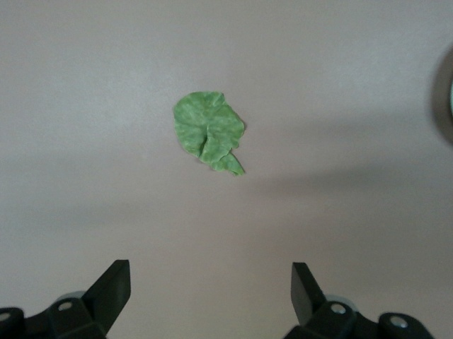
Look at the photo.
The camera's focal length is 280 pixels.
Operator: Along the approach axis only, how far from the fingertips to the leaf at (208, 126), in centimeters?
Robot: The leaf at (208, 126) is 26.3 cm ahead.
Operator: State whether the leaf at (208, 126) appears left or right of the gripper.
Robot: My answer: left.
